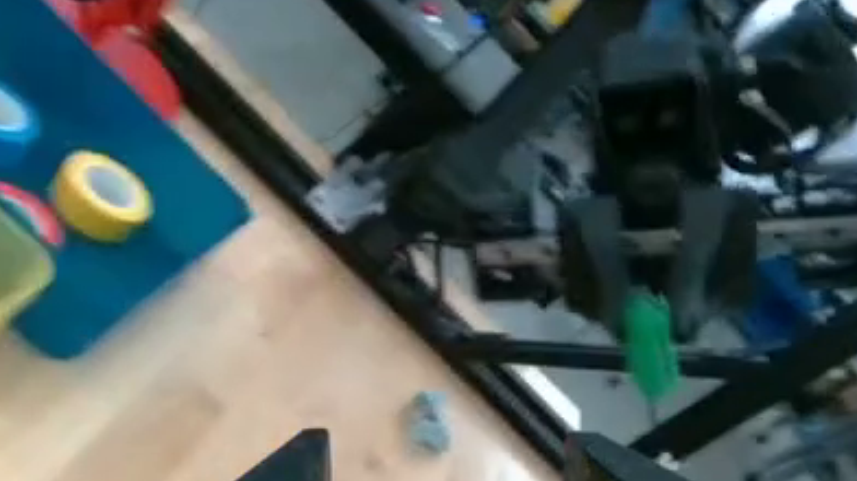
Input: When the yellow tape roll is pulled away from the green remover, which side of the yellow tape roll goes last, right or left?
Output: right
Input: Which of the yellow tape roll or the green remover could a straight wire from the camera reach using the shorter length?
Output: the green remover
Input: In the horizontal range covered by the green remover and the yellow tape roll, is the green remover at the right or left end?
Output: right
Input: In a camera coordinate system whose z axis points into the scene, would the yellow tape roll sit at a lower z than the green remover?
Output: no
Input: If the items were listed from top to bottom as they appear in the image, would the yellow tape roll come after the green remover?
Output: no
